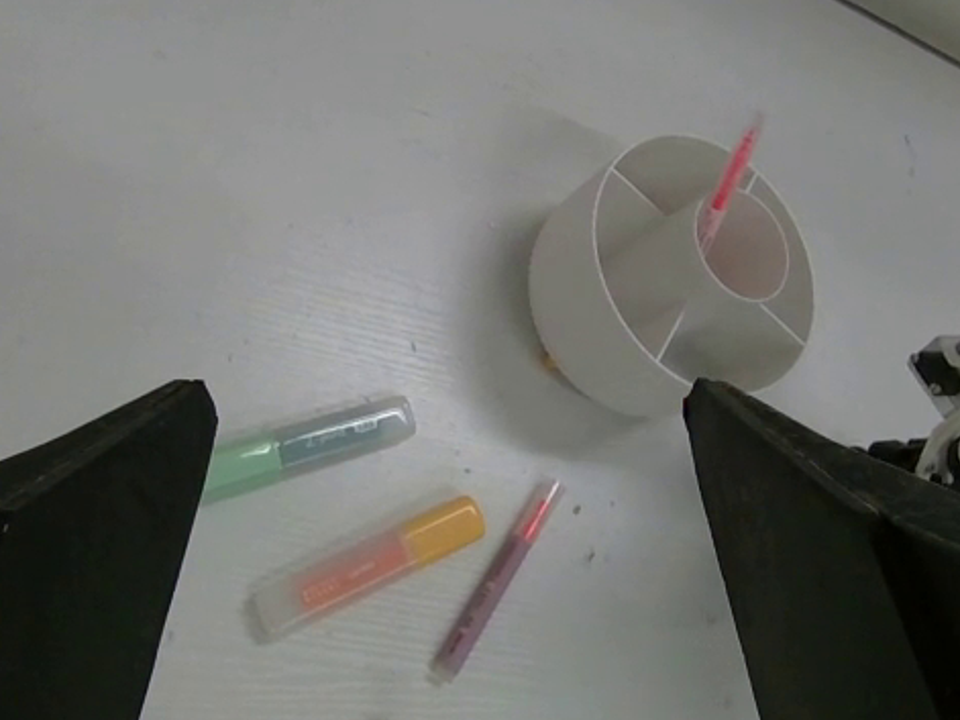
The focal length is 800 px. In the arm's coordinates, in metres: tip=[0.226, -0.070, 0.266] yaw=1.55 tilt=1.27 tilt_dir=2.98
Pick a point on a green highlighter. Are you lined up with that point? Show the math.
Green highlighter: pixel (255, 459)
Spot straight below the gripper: (242, 518)
Gap right in the image ≈ 0.001 m
Gap up in the image ≈ 0.025 m
Image right, in the arm's axes = (cos(yaw), sin(yaw)) = (cos(1.55), sin(1.55)) = (0.021, 1.000)
Image up, in the arm's axes = (-sin(yaw), cos(yaw)) = (-1.000, 0.021)
Move = gap right × image right + gap up × image up = 0.001 × (0.021, 1.000) + 0.025 × (-1.000, 0.021) = (-0.025, 0.002) m
Target = tip + move = (0.226, -0.070) + (-0.025, 0.002) = (0.201, -0.068) m
Distance to move = √((-0.025)² + 0.002²) = 0.025 m
Lined up (within 0.02 m)? 0.025 ≥ 0.02, so no
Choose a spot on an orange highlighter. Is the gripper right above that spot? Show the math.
Orange highlighter: pixel (323, 584)
Spot straight below the gripper: (242, 518)
Gap right in the image ≈ 0.038 m
Gap up in the image ≈ -0.030 m
Image right, in the arm's axes = (cos(yaw), sin(yaw)) = (cos(1.55), sin(1.55)) = (0.021, 1.000)
Image up, in the arm's axes = (-sin(yaw), cos(yaw)) = (-1.000, 0.021)
Move = gap right × image right + gap up × image up = 0.038 × (0.021, 1.000) + (-0.030) × (-1.000, 0.021) = (0.031, 0.037) m
Target = tip + move = (0.226, -0.070) + (0.031, 0.037) = (0.257, -0.033) m
Distance to move = √(0.031² + 0.037²) = 0.048 m
Lined up (within 0.02 m)? 0.048 ≥ 0.02, so no
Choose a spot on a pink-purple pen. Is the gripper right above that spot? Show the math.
Pink-purple pen: pixel (459, 643)
Spot straight below the gripper: (242, 518)
Gap right in the image ≈ 0.110 m
Gap up in the image ≈ -0.058 m
Image right, in the arm's axes = (cos(yaw), sin(yaw)) = (cos(1.55), sin(1.55)) = (0.021, 1.000)
Image up, in the arm's axes = (-sin(yaw), cos(yaw)) = (-1.000, 0.021)
Move = gap right × image right + gap up × image up = 0.110 × (0.021, 1.000) + (-0.058) × (-1.000, 0.021) = (0.060, 0.109) m
Target = tip + move = (0.226, -0.070) + (0.060, 0.109) = (0.286, 0.039) m
Distance to move = √(0.060² + 0.109²) = 0.124 m
Lined up (within 0.02 m)? 0.124 ≥ 0.02, so no
